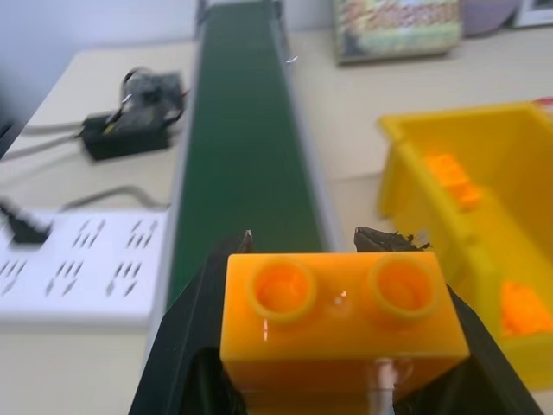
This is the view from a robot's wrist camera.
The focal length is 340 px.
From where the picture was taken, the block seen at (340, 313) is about 5.7 cm away.
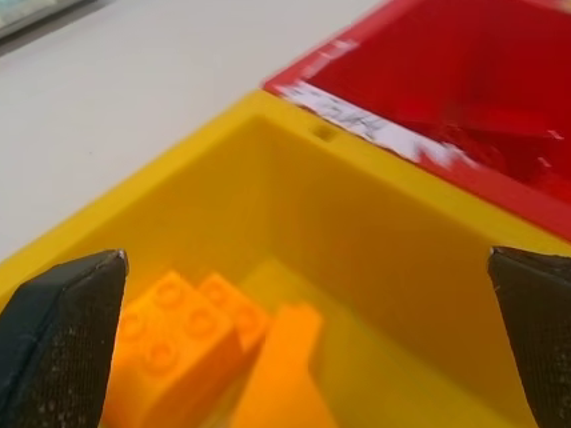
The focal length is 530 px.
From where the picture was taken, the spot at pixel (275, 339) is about 17.2 cm away.
